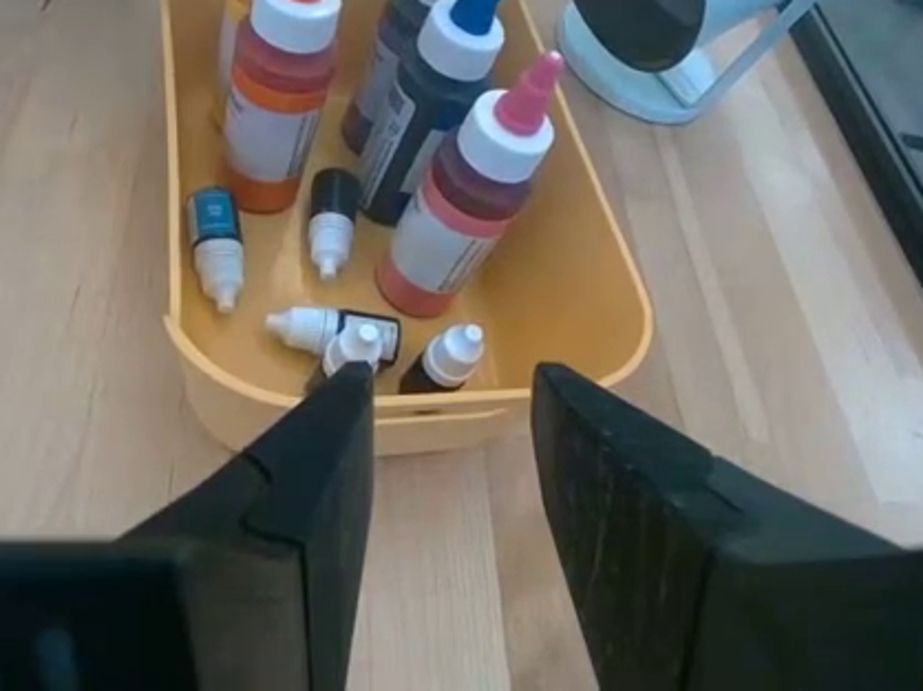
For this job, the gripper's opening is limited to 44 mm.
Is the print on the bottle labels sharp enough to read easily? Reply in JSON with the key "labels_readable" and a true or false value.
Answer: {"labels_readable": false}
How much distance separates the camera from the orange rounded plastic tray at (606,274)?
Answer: Around 9.4 in
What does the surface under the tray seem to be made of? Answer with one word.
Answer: Wood
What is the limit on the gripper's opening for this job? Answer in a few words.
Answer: 44 mm
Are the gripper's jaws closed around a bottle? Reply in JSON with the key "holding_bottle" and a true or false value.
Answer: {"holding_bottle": false}
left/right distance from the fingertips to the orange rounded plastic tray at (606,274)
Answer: 2.4 in right
